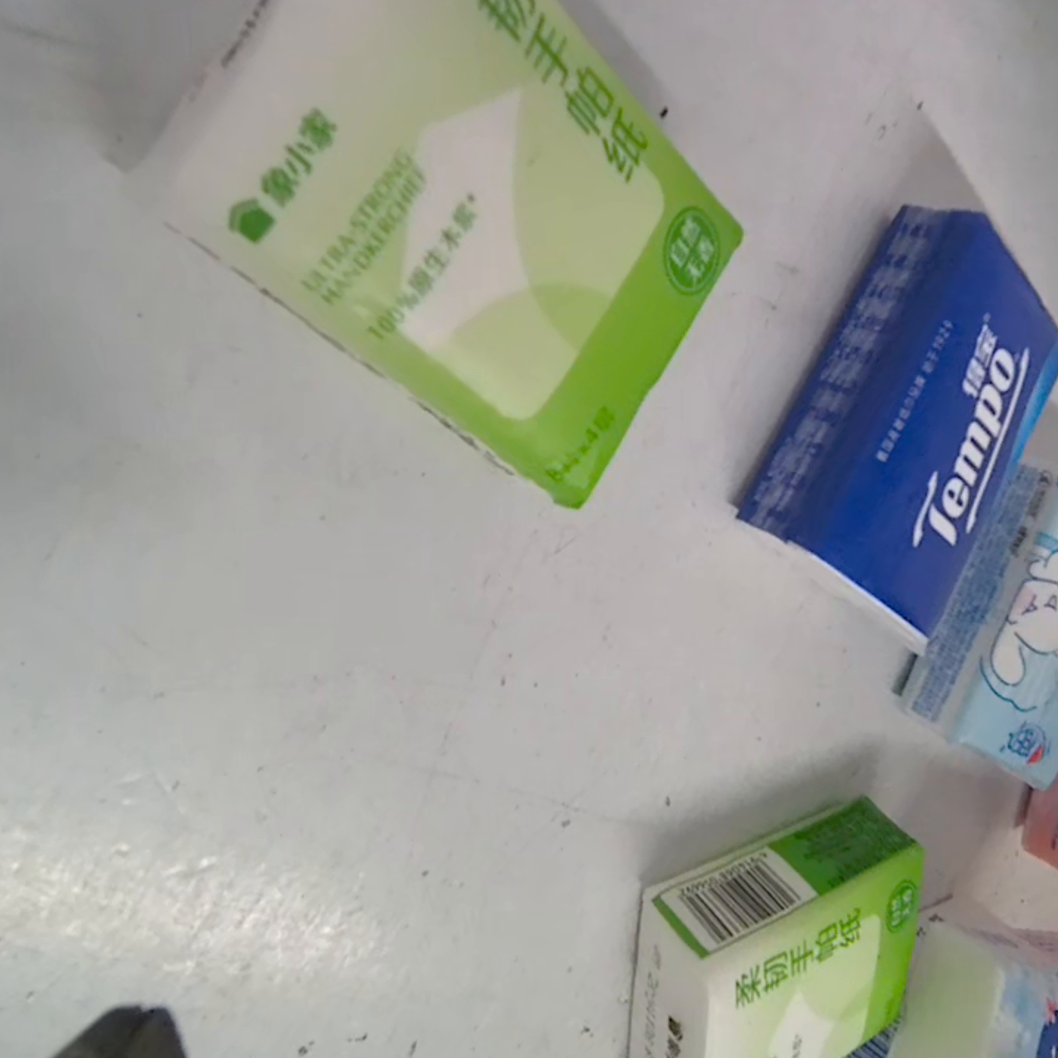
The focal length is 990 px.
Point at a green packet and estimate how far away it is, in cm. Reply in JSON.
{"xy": [413, 157], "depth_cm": 12.3}
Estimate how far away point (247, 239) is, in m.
0.116
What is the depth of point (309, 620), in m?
0.163
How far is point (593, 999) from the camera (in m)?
0.231
